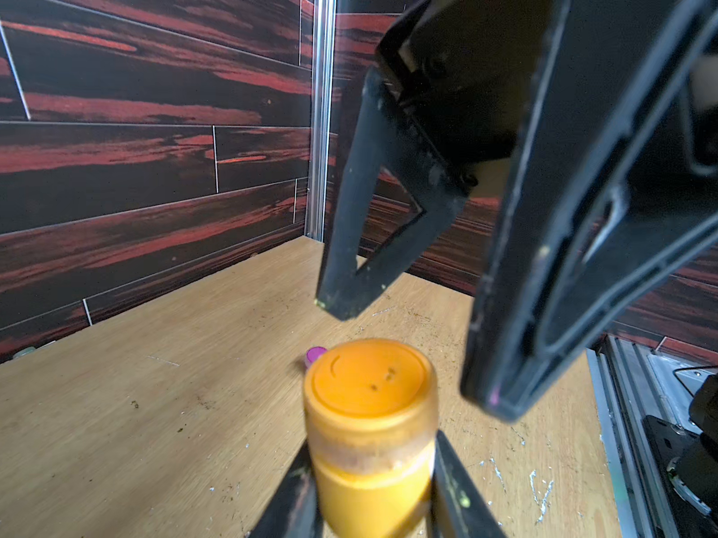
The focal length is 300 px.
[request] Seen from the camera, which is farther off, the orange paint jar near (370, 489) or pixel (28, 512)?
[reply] pixel (28, 512)
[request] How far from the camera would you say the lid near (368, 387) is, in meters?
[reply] 0.069 meters
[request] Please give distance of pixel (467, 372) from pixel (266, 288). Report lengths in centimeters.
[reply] 56.4 centimeters
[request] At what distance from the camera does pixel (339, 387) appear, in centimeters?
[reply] 7.0 centimeters
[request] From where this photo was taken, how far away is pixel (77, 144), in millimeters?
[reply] 380 millimeters
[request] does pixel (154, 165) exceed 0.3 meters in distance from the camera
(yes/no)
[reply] yes
